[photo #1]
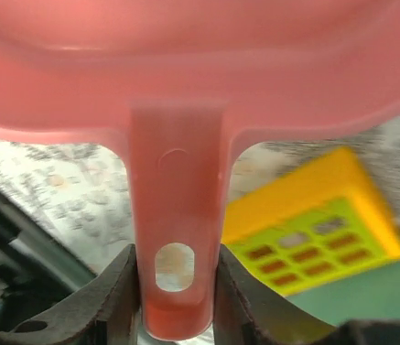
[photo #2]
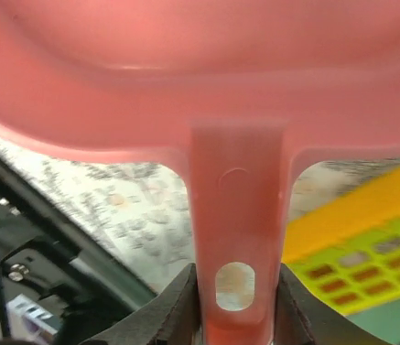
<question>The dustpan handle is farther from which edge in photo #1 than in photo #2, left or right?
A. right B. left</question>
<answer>A</answer>
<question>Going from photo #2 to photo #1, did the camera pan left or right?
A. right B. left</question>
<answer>A</answer>
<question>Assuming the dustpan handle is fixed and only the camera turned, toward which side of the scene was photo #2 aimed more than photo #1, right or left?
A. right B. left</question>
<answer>B</answer>
